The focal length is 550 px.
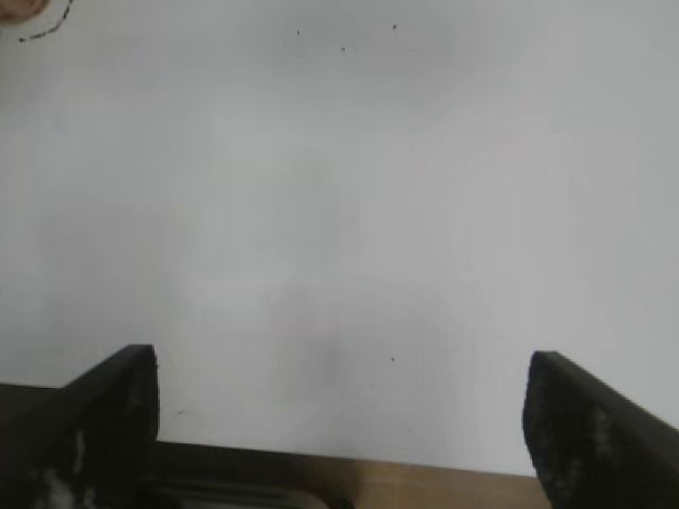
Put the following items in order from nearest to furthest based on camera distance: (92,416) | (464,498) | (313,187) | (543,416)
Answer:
(92,416) → (543,416) → (464,498) → (313,187)

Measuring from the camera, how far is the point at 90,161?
0.358 metres

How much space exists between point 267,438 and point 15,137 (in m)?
0.252

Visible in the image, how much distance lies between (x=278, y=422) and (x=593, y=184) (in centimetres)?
23.1

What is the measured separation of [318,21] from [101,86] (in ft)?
0.494

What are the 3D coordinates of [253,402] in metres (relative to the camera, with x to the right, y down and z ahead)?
(-0.048, 0.083, 0.315)

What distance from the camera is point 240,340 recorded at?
0.324 m

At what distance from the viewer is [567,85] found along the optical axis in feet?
1.145

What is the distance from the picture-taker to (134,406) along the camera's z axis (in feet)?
0.355

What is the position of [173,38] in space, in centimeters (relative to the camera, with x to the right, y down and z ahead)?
(-11.1, -14.5, 37.3)

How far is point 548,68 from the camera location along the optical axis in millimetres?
352

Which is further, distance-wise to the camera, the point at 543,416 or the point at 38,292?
the point at 38,292

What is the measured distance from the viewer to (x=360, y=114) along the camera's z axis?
1.161ft

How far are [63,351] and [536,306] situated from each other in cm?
27.5

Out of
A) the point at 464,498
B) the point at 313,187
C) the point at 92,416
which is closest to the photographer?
the point at 92,416

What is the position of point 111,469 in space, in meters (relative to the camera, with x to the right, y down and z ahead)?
(-0.040, 0.038, 0.101)

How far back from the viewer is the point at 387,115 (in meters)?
0.353

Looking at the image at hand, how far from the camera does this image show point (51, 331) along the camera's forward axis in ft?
1.088

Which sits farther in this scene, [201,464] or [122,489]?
[201,464]

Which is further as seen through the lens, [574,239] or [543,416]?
[574,239]

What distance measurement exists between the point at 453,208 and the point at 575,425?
0.801ft

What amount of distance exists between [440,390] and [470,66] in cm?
20.4

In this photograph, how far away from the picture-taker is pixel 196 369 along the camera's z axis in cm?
32.2
